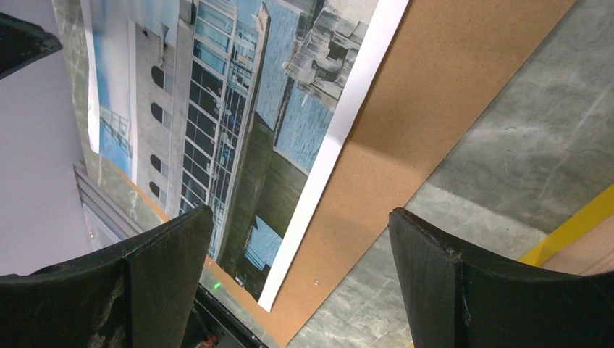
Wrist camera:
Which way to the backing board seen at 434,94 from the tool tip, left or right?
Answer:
Confirmed: right.
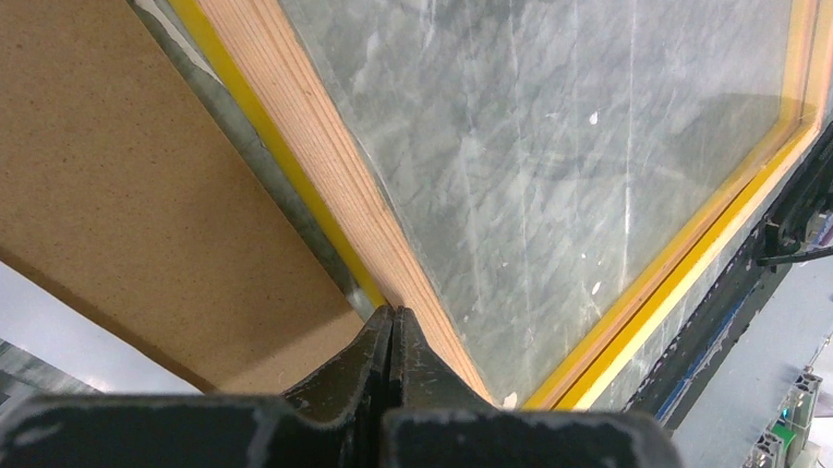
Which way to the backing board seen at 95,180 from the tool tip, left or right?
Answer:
Confirmed: left.
